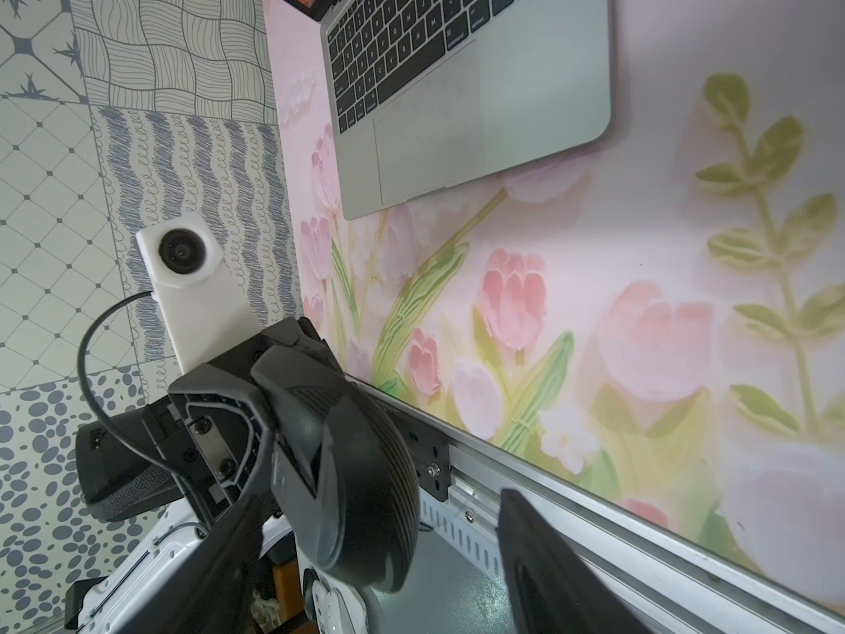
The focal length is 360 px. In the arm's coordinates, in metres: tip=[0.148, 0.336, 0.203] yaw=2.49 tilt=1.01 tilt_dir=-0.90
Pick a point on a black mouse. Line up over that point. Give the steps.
Black mouse: at (357, 483)
Where the gripper would land: (379, 512)
Error right in the picture ~ -0.004 m
Error up in the picture ~ 0.008 m
Picture right, in the arm's axes = (cos(yaw), sin(yaw)) = (cos(2.49), sin(2.49)) = (-0.795, 0.606)
Picture up, in the arm's axes = (-sin(yaw), cos(yaw)) = (-0.606, -0.795)
Move = error right * picture right + error up * picture up = -0.004 * (-0.795, 0.606) + 0.008 * (-0.606, -0.795) = (-0.002, -0.009) m
Target = tip + move = (0.148, 0.336) + (-0.002, -0.009) = (0.146, 0.327) m
Length of the move = sqrt((-0.002)**2 + (-0.009)**2) = 0.009 m
Lined up to begin with (within 0.02 m)? 0.009 < 0.02, so yes
